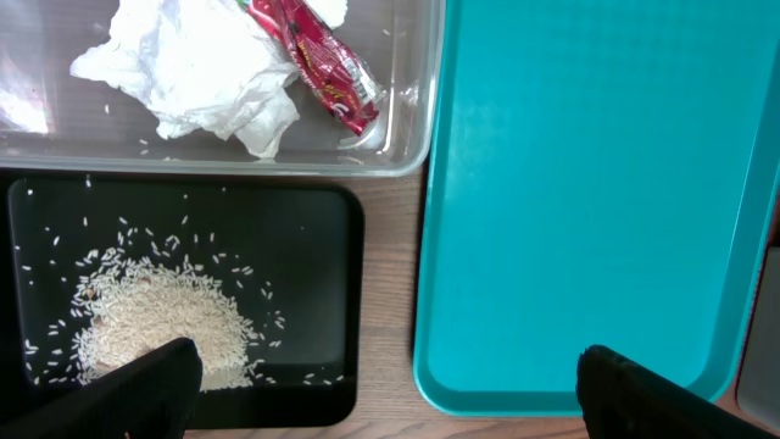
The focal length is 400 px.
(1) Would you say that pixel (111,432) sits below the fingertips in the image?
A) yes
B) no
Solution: A
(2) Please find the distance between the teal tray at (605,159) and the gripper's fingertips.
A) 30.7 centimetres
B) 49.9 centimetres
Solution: A
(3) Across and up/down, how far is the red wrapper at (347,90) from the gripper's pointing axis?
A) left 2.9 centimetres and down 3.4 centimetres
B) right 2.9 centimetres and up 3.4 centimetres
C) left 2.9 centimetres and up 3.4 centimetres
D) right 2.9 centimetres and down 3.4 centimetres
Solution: C
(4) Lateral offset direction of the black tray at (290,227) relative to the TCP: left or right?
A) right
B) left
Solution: B
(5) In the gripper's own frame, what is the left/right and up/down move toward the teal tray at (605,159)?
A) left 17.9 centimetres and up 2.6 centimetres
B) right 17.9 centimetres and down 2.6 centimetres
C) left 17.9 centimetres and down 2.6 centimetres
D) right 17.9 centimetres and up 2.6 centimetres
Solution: B
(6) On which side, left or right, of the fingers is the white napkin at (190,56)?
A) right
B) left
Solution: B
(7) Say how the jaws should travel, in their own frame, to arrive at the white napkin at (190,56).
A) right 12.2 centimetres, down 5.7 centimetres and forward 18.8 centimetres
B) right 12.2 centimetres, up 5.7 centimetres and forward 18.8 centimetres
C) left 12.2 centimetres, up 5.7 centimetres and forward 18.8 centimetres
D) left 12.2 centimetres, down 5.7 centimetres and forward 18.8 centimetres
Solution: C
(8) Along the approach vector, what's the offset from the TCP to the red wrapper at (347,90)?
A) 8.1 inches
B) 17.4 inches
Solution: A
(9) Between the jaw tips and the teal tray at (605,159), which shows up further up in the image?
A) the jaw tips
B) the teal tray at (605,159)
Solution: B
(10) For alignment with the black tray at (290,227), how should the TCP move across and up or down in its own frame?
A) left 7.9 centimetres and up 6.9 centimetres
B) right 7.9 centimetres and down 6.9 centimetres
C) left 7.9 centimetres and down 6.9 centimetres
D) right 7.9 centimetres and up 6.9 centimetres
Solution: C
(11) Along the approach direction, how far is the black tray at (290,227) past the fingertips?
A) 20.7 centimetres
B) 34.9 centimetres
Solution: A
